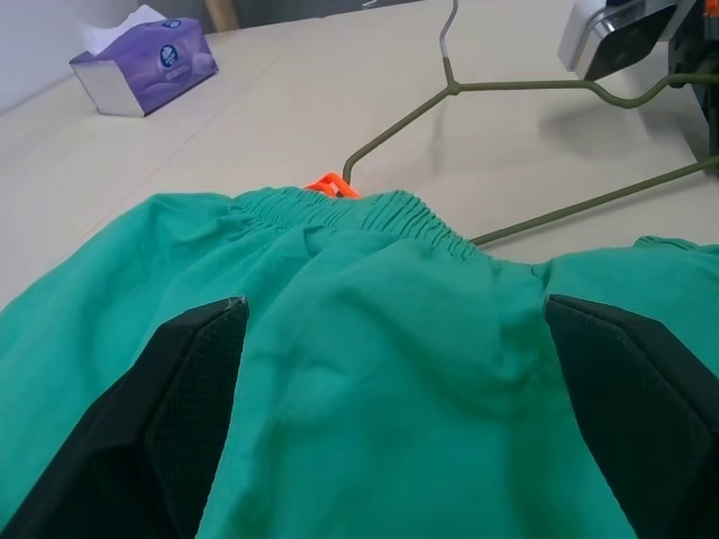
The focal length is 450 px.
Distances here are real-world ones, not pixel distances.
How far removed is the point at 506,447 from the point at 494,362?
0.071 feet

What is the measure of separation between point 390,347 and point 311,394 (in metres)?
0.025

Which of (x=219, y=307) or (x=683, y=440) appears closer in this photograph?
(x=683, y=440)

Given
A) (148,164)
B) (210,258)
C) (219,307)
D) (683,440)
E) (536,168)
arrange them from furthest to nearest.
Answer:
1. (148,164)
2. (536,168)
3. (210,258)
4. (219,307)
5. (683,440)

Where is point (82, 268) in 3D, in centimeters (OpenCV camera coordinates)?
(-12.3, -0.1, 19.6)

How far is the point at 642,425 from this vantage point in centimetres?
6.9

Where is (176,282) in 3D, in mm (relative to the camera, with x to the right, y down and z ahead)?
(-74, 5, 182)

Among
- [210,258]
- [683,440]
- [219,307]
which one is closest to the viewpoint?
[683,440]

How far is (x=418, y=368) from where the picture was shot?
12.1 centimetres

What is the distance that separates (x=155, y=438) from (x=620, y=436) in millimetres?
74

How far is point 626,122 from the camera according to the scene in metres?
0.268

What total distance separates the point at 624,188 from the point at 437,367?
17.5 cm

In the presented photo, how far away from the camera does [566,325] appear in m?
0.093

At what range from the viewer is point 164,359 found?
0.070 m

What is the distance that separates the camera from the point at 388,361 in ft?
0.398

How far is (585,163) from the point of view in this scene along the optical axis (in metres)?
0.250

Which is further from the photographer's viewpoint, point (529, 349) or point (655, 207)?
point (655, 207)

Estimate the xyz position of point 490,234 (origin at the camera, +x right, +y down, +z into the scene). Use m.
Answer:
(0.067, -0.019, 0.224)

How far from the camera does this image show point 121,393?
0.064 meters

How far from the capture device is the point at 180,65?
1.628ft

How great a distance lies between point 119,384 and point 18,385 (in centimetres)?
13.2

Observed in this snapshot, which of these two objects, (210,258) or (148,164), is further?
(148,164)

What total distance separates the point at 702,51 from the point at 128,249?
303 mm
